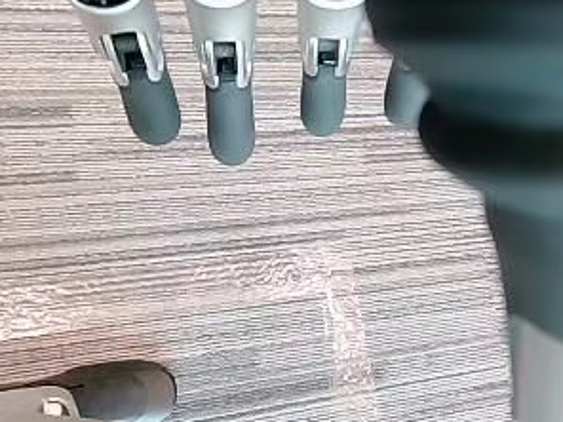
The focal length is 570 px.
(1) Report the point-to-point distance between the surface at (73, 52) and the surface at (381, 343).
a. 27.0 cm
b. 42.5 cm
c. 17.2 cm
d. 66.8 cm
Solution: b. 42.5 cm
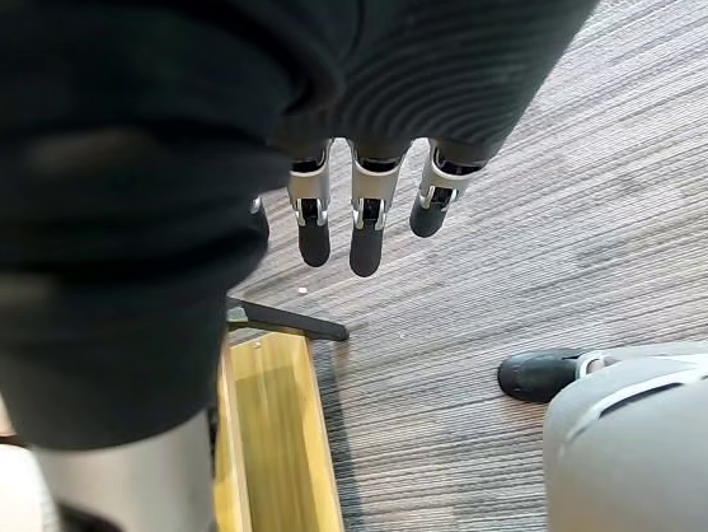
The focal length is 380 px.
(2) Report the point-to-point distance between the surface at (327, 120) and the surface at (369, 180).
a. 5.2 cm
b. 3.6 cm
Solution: a. 5.2 cm
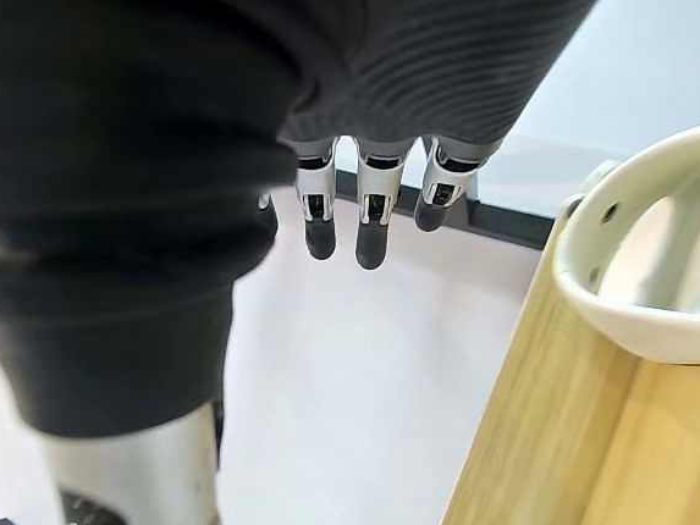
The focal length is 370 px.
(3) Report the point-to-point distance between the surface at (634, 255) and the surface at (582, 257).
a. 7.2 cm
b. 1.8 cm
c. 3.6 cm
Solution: b. 1.8 cm
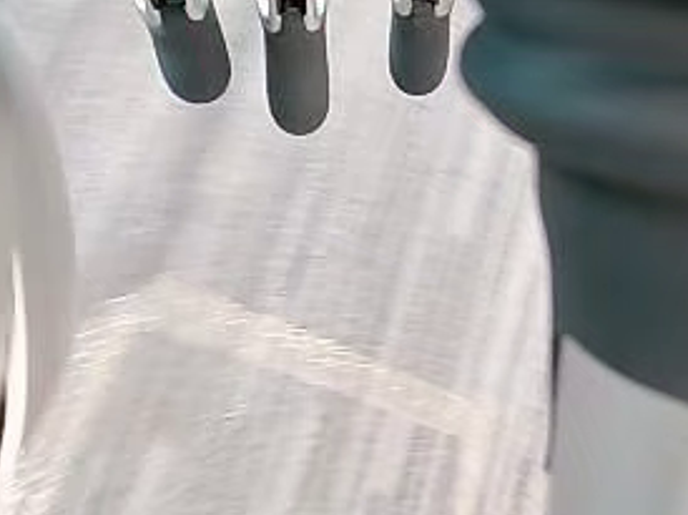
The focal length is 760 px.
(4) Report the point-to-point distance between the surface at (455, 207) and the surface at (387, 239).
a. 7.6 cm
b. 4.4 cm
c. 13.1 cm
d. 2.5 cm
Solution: a. 7.6 cm
